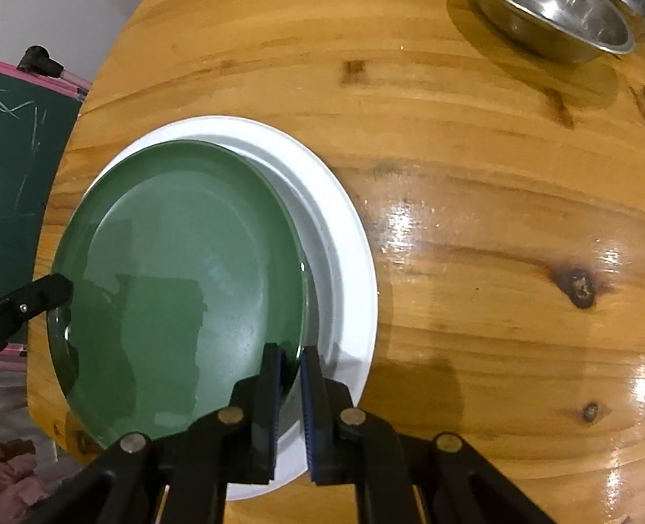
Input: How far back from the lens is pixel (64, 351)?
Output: Its depth is about 149 mm.
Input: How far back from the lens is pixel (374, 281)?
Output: Its depth is about 131 mm.
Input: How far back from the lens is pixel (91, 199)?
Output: Its depth is about 161 mm.
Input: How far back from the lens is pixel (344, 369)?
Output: Its depth is about 127 mm.
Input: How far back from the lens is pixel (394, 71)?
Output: Its depth is about 168 mm.
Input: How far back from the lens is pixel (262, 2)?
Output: Its depth is about 206 mm.
